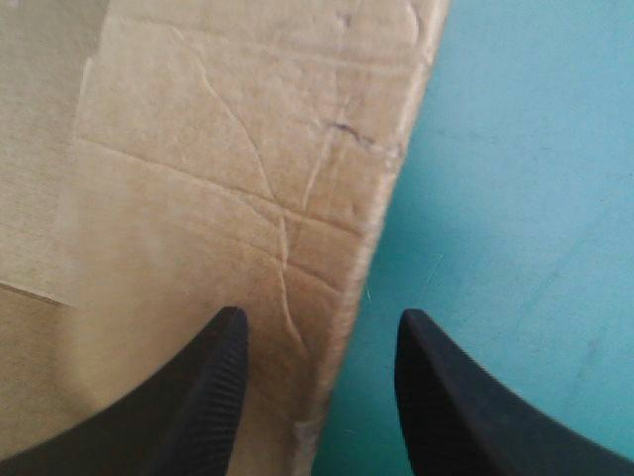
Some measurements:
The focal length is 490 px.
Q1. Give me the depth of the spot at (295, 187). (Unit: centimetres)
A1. 13.0 cm

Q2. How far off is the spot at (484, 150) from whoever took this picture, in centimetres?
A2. 20.4 cm

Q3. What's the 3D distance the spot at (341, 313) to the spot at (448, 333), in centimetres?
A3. 10.3 cm

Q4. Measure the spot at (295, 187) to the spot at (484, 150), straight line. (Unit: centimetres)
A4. 10.7 cm

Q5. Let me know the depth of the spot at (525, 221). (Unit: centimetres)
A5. 20.3 cm

